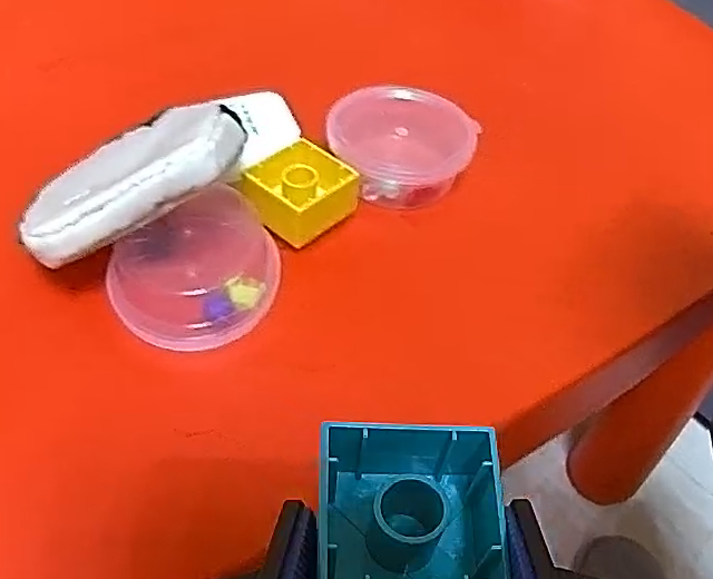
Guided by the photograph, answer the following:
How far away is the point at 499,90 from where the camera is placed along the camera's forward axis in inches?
13.38

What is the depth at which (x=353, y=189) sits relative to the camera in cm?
25.5

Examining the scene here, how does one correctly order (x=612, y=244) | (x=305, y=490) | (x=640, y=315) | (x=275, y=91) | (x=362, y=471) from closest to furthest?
(x=362, y=471) < (x=305, y=490) < (x=640, y=315) < (x=612, y=244) < (x=275, y=91)

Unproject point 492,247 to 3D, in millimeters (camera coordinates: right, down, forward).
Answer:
(53, -17, 264)

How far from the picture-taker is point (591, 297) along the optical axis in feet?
0.819

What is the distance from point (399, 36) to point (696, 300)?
8.63 inches

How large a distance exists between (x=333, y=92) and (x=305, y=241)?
0.353 ft

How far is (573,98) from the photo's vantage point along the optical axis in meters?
0.344

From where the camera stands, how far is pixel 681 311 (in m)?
0.251

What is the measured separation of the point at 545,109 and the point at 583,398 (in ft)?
0.535

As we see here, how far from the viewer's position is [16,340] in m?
0.219

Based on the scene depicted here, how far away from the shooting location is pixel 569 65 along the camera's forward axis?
0.370m

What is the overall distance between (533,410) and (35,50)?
1.072 feet

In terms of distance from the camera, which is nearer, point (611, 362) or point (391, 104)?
point (611, 362)

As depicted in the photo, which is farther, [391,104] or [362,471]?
[391,104]

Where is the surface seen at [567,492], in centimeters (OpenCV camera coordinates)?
(23.0, 22.0, 70.0)

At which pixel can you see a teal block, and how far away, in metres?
[410, 520], 0.113 metres

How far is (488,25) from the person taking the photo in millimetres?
391
